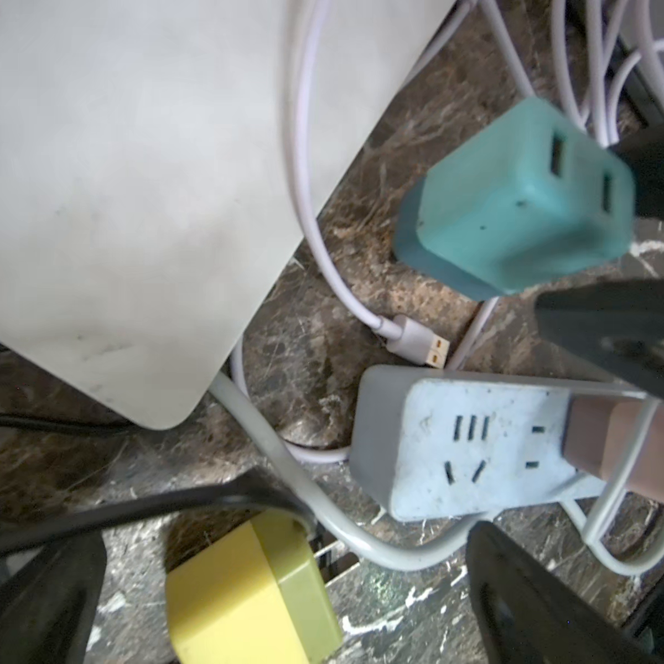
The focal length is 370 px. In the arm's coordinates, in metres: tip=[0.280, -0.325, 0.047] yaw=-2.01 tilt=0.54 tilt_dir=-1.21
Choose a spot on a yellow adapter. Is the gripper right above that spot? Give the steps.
Yellow adapter: at (248, 592)
Where the gripper would land: (240, 478)
Error right in the image ≈ -0.005 m (measured in the arm's xy plane; from this camera angle, the point appears right of the landing spot)
Error up in the image ≈ -0.019 m
Image right, in the arm's axes = (cos(yaw), sin(yaw)) = (cos(-2.01), sin(-2.01)) = (-0.425, -0.905)
Image up, in the arm's axes = (-sin(yaw), cos(yaw)) = (0.905, -0.425)
Move = error right × image right + error up × image up = -0.005 × (-0.425, -0.905) + (-0.019) × (0.905, -0.425) = (-0.015, 0.013) m
New position = tip + move = (0.280, -0.325) + (-0.015, 0.013) = (0.265, -0.312) m
Distance to move = √((-0.015)² + 0.013²) = 0.01985 m
Lined up (within 0.02 m)? 0.01985 < 0.02, so yes
